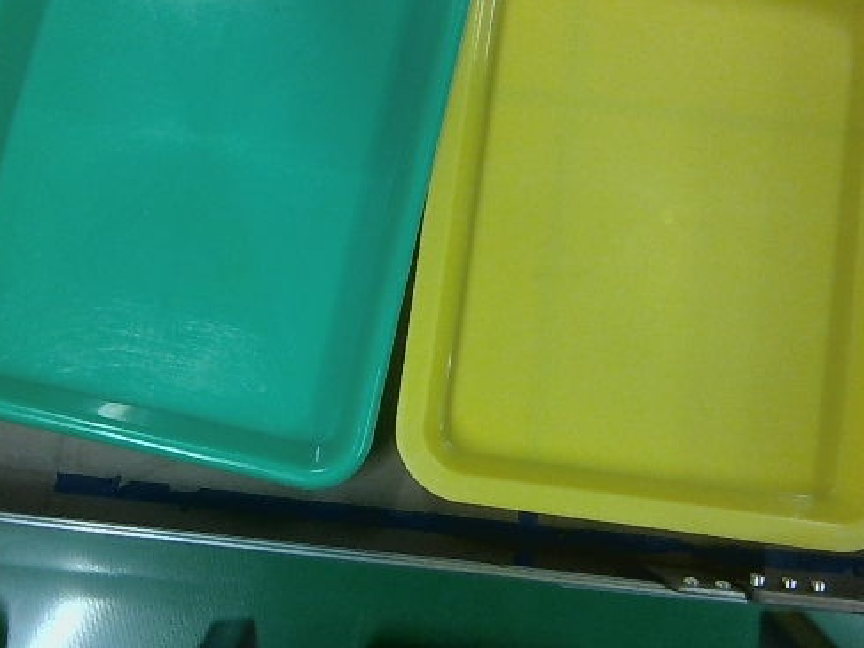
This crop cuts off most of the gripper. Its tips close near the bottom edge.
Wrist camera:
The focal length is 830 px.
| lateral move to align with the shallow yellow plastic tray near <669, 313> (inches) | right by 4.3 |
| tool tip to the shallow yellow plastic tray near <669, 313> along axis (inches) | 11.5 |
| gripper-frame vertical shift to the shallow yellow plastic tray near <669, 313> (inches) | up by 1.5 |
